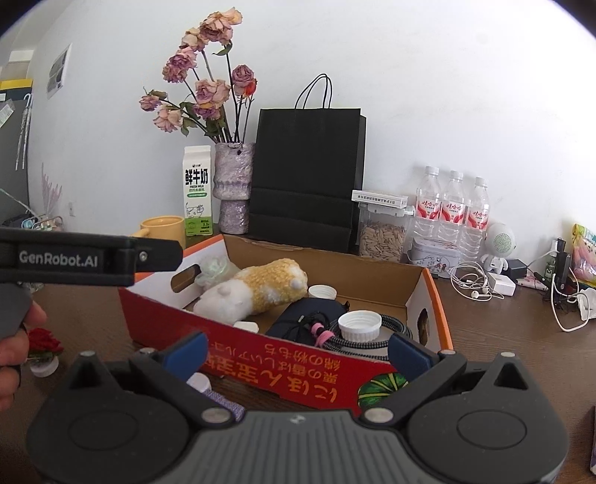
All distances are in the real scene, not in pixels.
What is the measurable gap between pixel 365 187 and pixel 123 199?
3.237 ft

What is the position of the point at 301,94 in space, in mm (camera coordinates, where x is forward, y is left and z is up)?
(607, -7, 445)

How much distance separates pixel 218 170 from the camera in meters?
0.650

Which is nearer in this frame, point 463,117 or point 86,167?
point 463,117

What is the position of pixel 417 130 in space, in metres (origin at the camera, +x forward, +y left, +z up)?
(0.559, -0.285, 0.331)

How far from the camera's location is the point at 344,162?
54.7 centimetres

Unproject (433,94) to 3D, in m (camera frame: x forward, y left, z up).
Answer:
(0.510, -0.325, 0.421)

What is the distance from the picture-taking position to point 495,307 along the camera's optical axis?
0.412 meters

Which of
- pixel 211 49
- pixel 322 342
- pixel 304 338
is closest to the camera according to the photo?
pixel 322 342

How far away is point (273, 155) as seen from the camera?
60.6cm

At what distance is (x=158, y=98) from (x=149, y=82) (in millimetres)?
361

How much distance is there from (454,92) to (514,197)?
29.7cm

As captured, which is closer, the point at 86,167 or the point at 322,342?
the point at 322,342

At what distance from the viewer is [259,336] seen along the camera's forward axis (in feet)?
0.666

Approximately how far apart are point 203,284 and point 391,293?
0.270 metres

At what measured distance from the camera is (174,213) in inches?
35.63

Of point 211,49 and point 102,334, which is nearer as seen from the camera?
point 102,334

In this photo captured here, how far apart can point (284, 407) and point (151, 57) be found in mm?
1228

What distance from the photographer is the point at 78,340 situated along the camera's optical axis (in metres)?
0.257

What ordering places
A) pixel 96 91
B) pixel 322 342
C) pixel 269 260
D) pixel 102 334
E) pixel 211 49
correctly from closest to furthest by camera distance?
pixel 322 342, pixel 102 334, pixel 269 260, pixel 211 49, pixel 96 91

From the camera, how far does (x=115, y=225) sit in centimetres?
107.2

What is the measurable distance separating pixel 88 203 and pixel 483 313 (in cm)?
165.6

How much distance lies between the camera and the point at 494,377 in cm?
6.2
